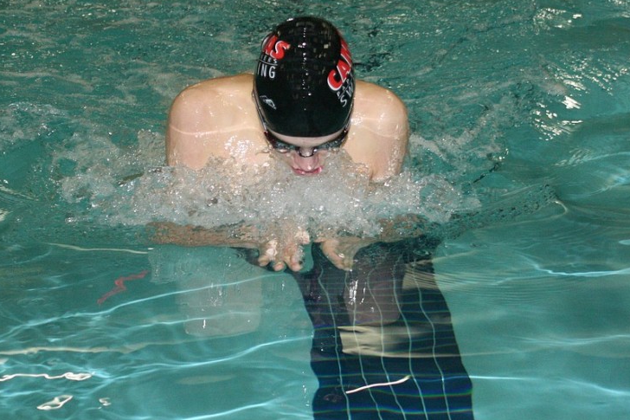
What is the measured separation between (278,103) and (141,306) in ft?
2.81

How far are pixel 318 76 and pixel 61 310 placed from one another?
3.90ft

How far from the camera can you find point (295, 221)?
3377 millimetres

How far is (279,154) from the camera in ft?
11.0

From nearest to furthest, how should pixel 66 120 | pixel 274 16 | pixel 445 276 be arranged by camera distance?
pixel 445 276, pixel 66 120, pixel 274 16

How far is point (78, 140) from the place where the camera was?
4221mm

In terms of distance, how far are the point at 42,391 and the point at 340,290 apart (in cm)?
103

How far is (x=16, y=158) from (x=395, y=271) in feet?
6.31

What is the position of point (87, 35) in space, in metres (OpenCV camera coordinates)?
(-1.32, -1.01, 5.28)

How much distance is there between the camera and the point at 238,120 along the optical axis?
3442 mm

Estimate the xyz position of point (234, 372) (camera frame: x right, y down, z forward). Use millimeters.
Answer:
(-257, 522, 2867)

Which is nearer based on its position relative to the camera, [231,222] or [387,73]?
[231,222]

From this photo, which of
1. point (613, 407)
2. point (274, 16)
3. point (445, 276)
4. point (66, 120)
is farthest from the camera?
point (274, 16)

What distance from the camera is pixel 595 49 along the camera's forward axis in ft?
16.8

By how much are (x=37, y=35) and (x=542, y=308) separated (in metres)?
3.53

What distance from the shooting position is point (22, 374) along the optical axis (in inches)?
111

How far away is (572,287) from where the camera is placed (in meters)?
3.21

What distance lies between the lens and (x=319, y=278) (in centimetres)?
320

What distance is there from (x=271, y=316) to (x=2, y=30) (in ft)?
10.3

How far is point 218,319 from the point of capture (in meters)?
3.07

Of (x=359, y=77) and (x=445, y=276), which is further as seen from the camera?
(x=359, y=77)

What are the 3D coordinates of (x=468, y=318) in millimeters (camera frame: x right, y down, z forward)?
(532, 375, 3080)

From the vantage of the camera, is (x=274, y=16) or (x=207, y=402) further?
(x=274, y=16)
